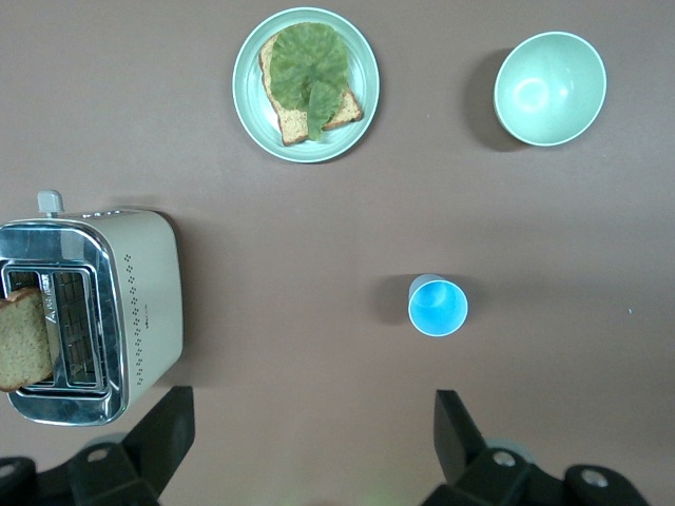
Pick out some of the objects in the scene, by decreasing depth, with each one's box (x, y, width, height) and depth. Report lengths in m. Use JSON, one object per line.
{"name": "blue cup", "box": [408, 274, 60, 63], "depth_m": 0.595}
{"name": "mint green plate", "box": [232, 7, 148, 156], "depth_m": 0.567}
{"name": "bread slice", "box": [258, 34, 105, 113], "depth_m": 0.558}
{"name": "mint green bowl", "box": [494, 32, 112, 115], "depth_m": 0.548}
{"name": "green lettuce leaf", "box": [270, 23, 78, 117], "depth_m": 0.536}
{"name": "bread slice", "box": [0, 288, 52, 104], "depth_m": 0.458}
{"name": "silver toaster", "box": [0, 190, 182, 236], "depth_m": 0.453}

